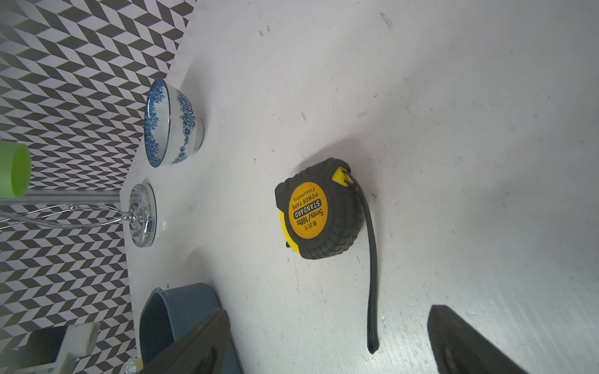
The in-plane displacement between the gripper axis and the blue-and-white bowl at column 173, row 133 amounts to 19.7 cm left and 3.2 cm up.
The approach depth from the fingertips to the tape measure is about 7.3 cm.
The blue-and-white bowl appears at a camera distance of 28.3 cm.
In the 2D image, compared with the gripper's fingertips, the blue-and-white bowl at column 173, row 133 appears higher.
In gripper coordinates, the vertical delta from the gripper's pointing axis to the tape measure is 1.7 cm up.
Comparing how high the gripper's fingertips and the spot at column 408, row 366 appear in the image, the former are higher.
